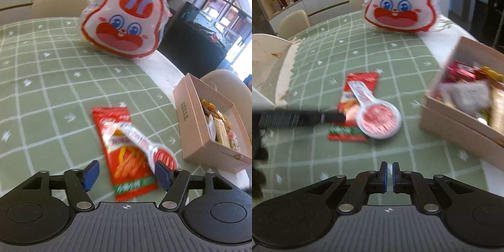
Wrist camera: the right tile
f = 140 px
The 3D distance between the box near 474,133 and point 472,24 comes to 2431 millimeters.
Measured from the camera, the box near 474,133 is 136 millimeters away.
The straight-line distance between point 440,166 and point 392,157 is 66 millimeters.
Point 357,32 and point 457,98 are 394 millimeters apart.
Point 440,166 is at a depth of 170 millimeters.
